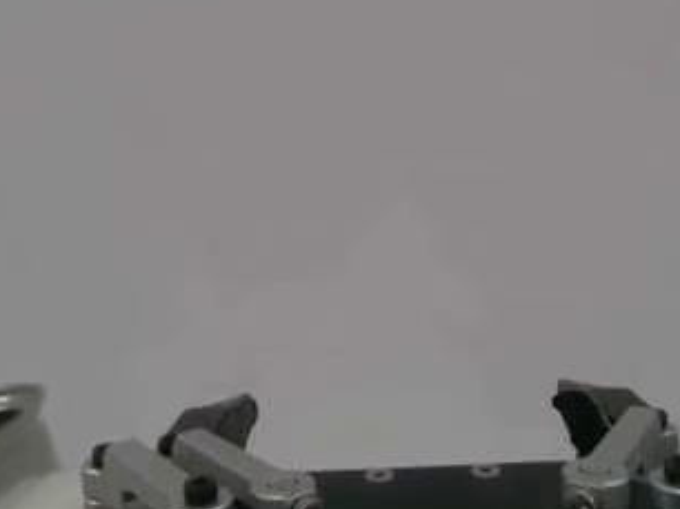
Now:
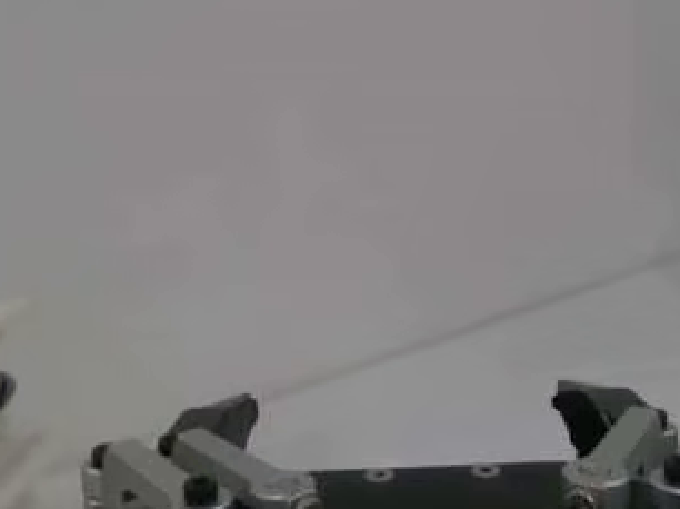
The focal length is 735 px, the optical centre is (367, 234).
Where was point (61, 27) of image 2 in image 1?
[176, 117]
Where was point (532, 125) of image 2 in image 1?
out of view
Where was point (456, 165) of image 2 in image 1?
[595, 283]
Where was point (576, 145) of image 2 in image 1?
out of view
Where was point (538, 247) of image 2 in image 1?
out of view
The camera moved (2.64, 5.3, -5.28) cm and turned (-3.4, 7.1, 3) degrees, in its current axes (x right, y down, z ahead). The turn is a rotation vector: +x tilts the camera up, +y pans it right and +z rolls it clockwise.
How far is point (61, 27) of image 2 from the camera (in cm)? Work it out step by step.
In image 1: (176, 117)
Lens distortion: small
With the camera's turn undone = (176, 117) rotated by (3.4, -7.1, -3) degrees = (65, 79)
Parallax in y = 79 - 27 = 52 px
Pixels from centre = 79 - 234 = -155 px
Depth = (focal length * move down - pixels from centre * move ahead) / parallax = (735 * 5.3 - (-155) * (-5.28)) / 52 = (3895.5 - 818.4) / 52 = 3077.1 / 52 = 59.2 cm
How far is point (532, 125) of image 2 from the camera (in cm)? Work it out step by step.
In image 1: out of view, so can't triangulate
Estimated depth ~ 59.6 cm
